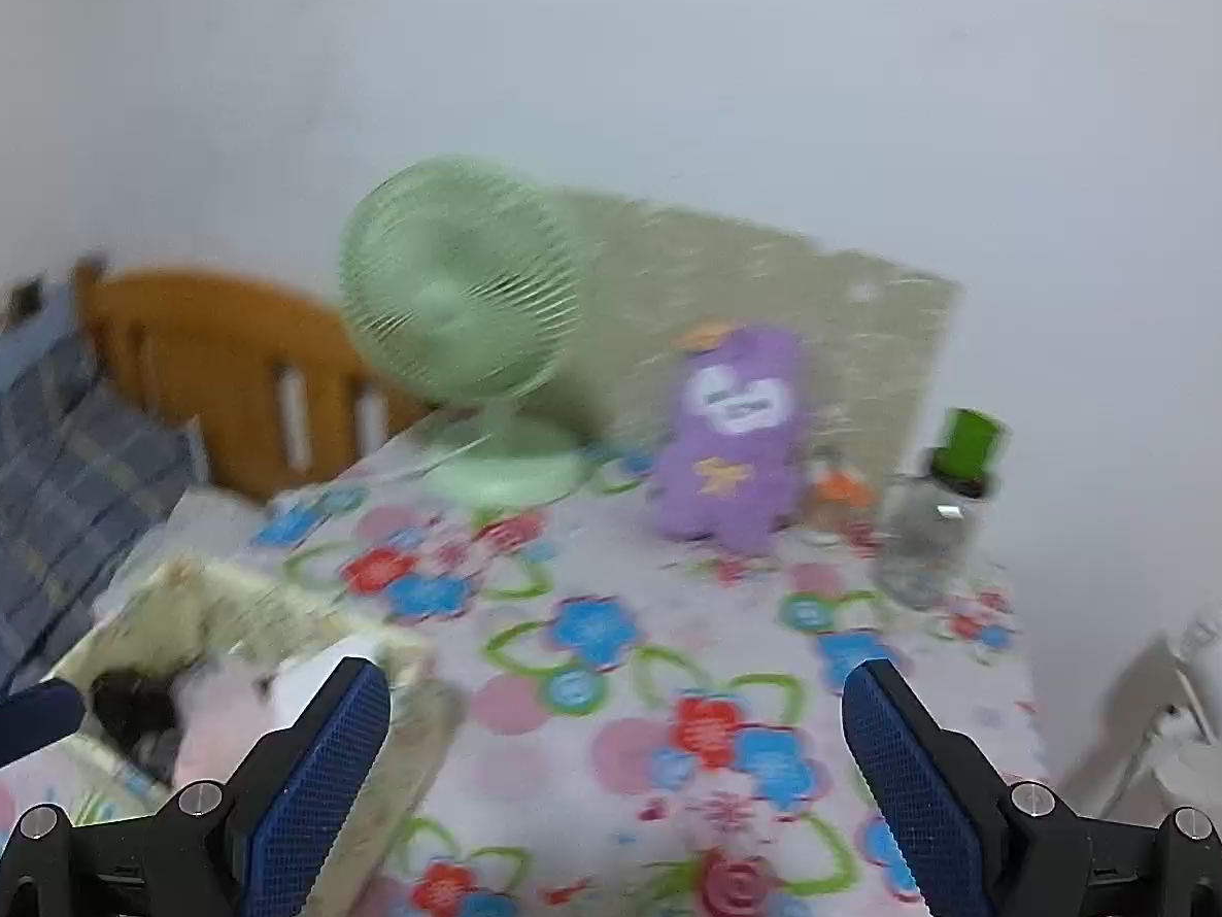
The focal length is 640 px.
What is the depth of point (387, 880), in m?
0.30
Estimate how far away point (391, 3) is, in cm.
57.2
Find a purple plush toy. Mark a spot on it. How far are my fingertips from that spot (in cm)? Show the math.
Where the fingertips would meet: at (619, 670), depth: about 12.9 cm
Purple plush toy: at (724, 474), depth: about 58.5 cm
Ahead = object depth - fingertip depth = 58.5 - 12.9 = 45.6 cm
Right of the fingertips: about 10.2 cm
Down from the fingertips: about -5.6 cm
Total distance = sqrt(ahead^2 + right^2 + down^2) = sqrt(45.6^2 + 10.2^2 + (-5.6)^2) = 47.1 cm
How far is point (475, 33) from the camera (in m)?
0.57
